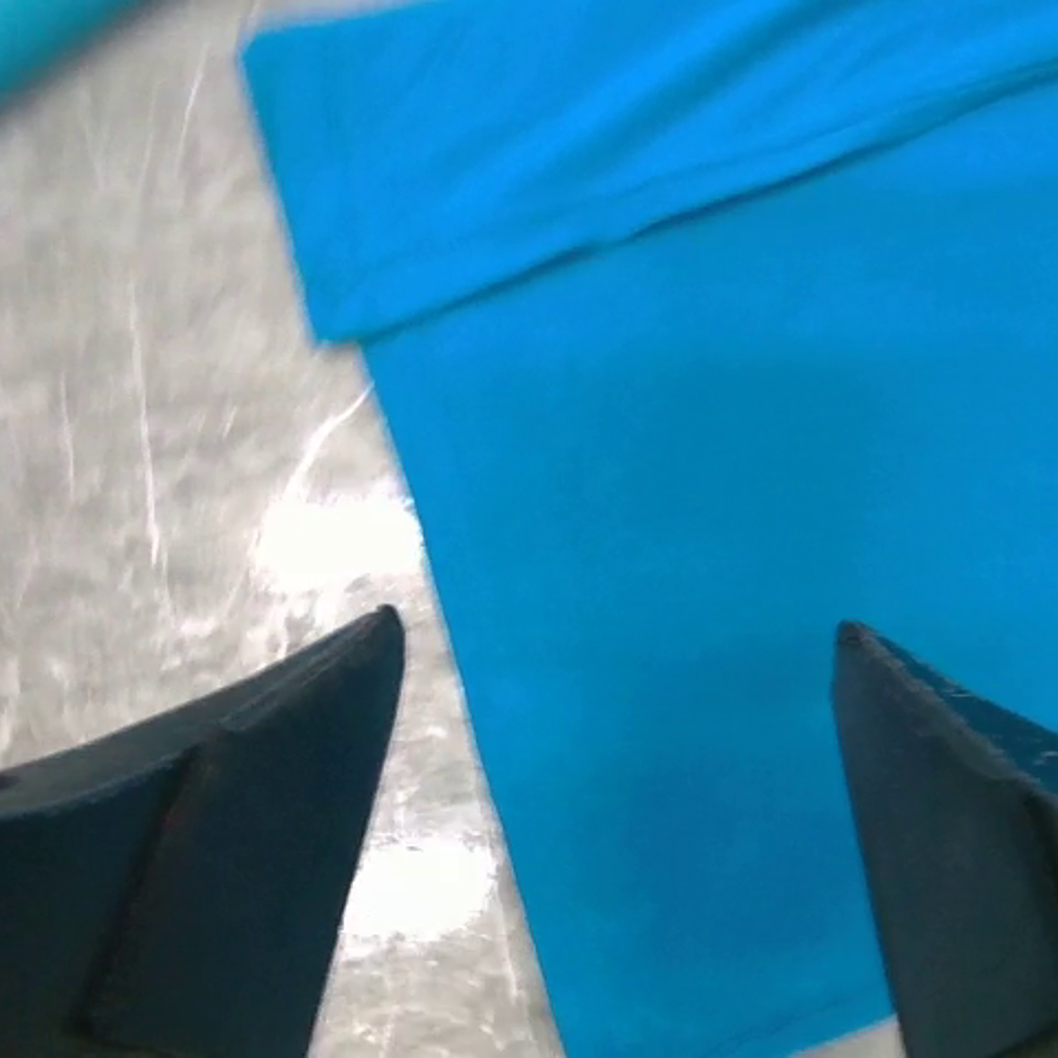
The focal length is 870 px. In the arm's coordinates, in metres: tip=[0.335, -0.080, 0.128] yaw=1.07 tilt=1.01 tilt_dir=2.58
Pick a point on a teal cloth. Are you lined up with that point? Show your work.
Teal cloth: pixel (3, 42)
Going straight down, the gripper lands at: (595, 638)
Error right in the image ≈ -0.177 m
Error up in the image ≈ 0.171 m
Image right, in the arm's axes = (cos(yaw), sin(yaw)) = (cos(1.07), sin(1.07)) = (0.480, 0.877)
Image up, in the arm's axes = (-sin(yaw), cos(yaw)) = (-0.877, 0.480)
Move = error right × image right + error up × image up = -0.177 × (0.480, 0.877) + 0.171 × (-0.877, 0.480) = (-0.235, -0.073) m
New position = tip + move = (0.335, -0.080) + (-0.235, -0.073) = (0.100, -0.153) m
Length of the move = √((-0.235)² + (-0.073)²) = 0.246 m
Lined up (within 0.02 m)? 0.246 ≥ 0.02, so no
